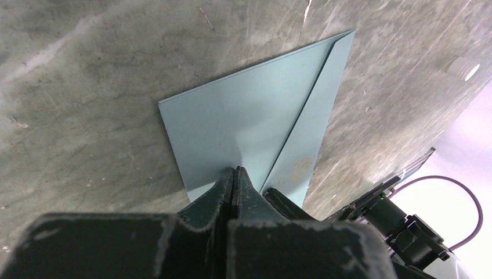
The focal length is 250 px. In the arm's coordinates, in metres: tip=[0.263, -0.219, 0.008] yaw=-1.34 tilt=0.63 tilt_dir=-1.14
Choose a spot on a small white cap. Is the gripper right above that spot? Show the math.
Small white cap: pixel (463, 68)
Going straight down, the gripper lands at: (232, 167)
Offset right in the image ≈ 0.286 m
Offset up in the image ≈ -0.013 m (measured in the arm's xy plane; from this camera angle, the point appears above the landing spot)
Image right, in the arm's axes = (cos(yaw), sin(yaw)) = (cos(-1.34), sin(-1.34)) = (0.229, -0.973)
Image up, in the arm's axes = (-sin(yaw), cos(yaw)) = (0.973, 0.229)
Move = offset right · image right + offset up · image up = 0.286 · (0.229, -0.973) + (-0.013) · (0.973, 0.229) = (0.053, -0.281) m
New position = tip + move = (0.263, -0.219) + (0.053, -0.281) = (0.316, -0.500) m
Length of the move = √(0.053² + (-0.281)²) = 0.286 m
Lined up (within 0.02 m)? 0.286 ≥ 0.02, so no
